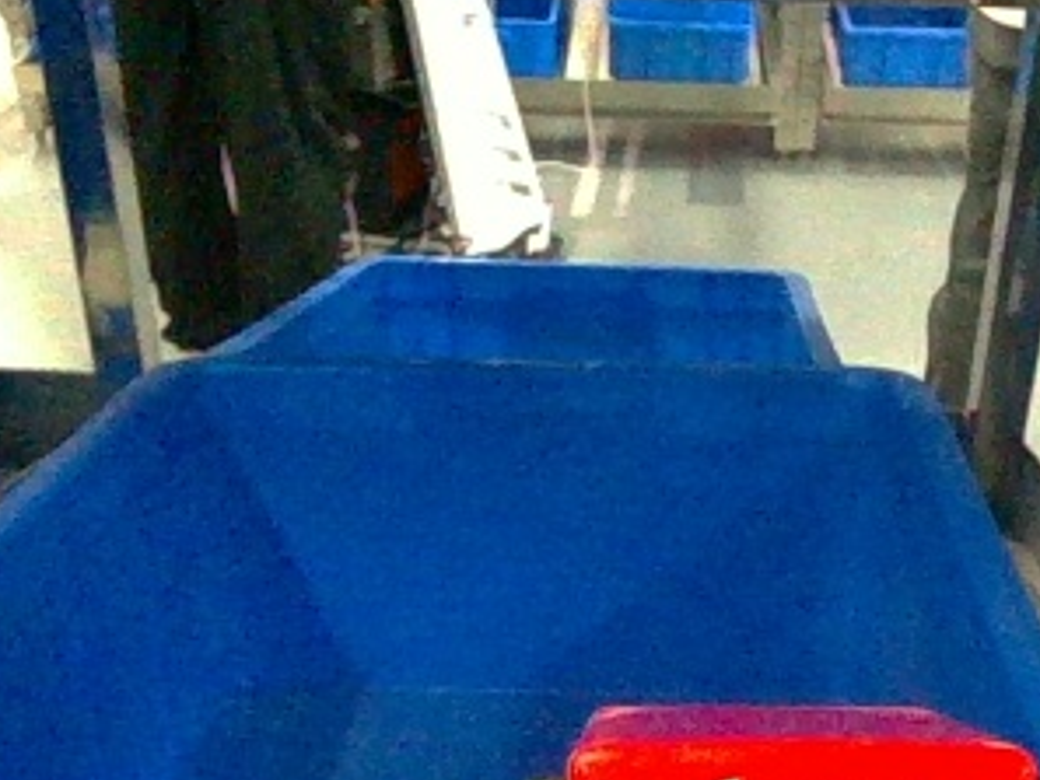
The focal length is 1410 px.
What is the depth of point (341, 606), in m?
0.659
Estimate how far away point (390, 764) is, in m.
0.616
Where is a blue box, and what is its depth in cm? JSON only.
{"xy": [390, 309], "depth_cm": 105.3}
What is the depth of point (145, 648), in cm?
55.9
